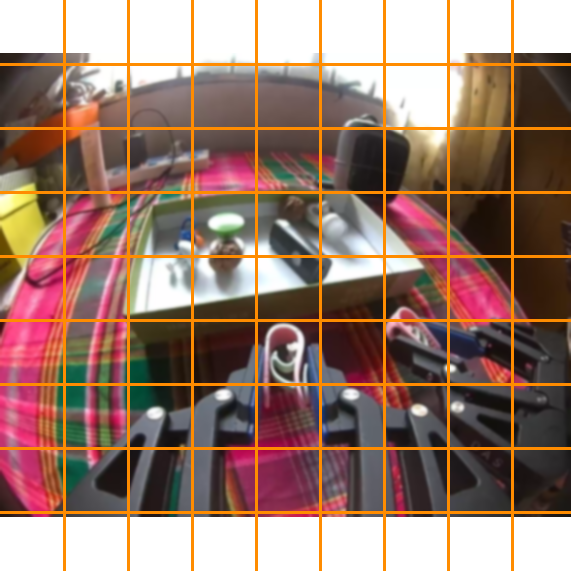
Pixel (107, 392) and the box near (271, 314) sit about 13 centimetres from each other.
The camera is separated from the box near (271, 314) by 15 centimetres.
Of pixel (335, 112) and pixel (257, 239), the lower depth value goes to pixel (257, 239).
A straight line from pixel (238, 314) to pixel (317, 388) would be 8 centimetres long.
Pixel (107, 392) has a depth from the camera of 11 centimetres.
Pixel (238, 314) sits 14 centimetres from the camera.
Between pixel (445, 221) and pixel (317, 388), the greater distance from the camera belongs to pixel (445, 221).
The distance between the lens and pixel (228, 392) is 8 centimetres.
